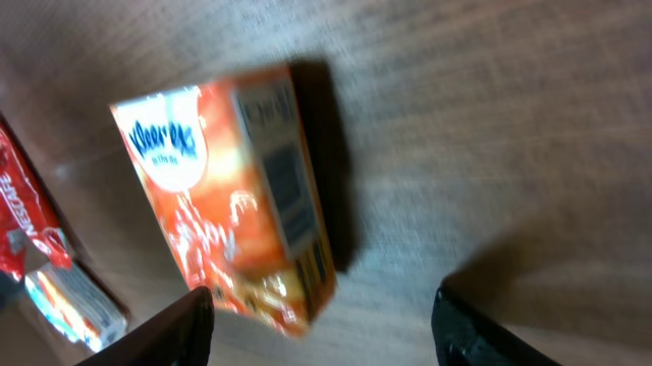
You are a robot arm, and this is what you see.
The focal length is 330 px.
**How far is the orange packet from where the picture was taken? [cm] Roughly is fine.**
8 centimetres

